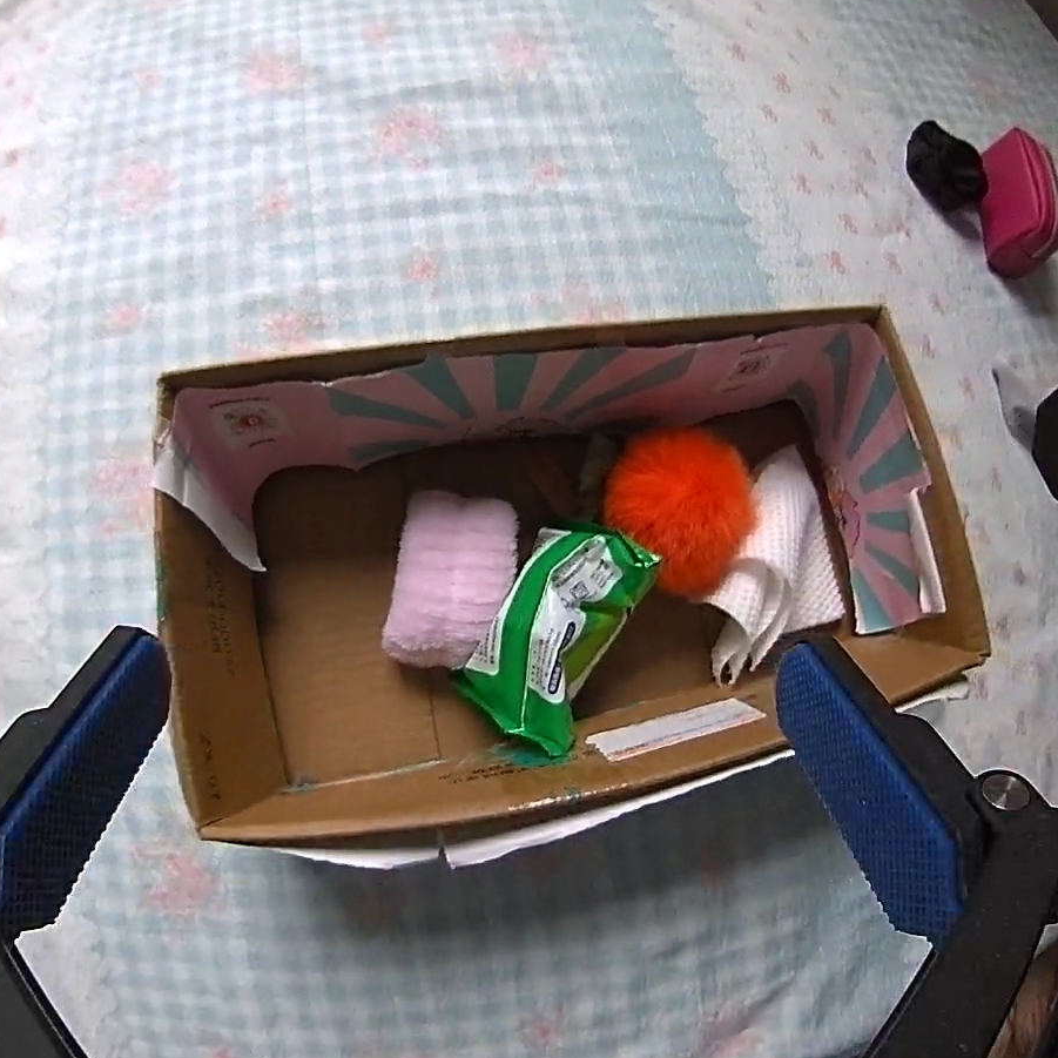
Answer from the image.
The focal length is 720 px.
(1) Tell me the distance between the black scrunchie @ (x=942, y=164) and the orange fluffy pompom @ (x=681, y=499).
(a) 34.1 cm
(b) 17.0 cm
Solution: (a)
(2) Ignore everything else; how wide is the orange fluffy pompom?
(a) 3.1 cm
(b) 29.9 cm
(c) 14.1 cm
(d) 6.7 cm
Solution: (d)
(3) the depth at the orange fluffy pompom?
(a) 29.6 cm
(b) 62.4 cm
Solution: (a)
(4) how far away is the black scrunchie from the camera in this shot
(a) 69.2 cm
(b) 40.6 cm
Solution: (b)
